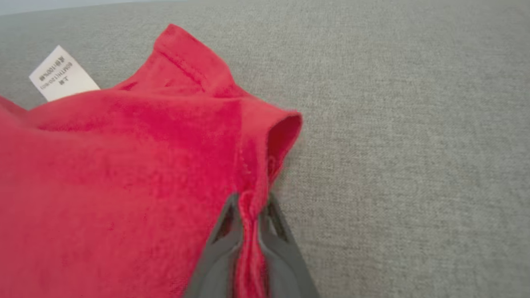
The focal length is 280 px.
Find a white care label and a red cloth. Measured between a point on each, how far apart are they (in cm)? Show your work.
White care label: pixel (61, 79), depth ≈ 15.4 cm
Red cloth: pixel (61, 196), depth ≈ 10.3 cm
Gap in the image plane ≈ 7.1 cm
Depth gap = 15.4 − 10.3 = 5.1 cm
Total distance = √(gap in the image plane² + depth gap²) = √(7.1² + 5.1²) = 8.7 cm
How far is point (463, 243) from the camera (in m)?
0.092
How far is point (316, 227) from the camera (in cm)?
9.9
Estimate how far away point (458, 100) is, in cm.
13.4
